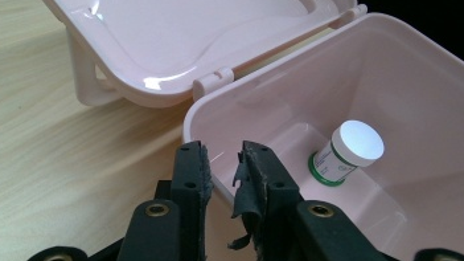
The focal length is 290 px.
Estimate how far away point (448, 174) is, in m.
0.233
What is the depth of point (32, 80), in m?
0.271
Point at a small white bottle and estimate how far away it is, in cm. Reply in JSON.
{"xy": [354, 149], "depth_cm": 23.1}
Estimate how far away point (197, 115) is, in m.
0.111
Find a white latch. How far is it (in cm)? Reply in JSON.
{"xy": [218, 78], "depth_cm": 11.9}
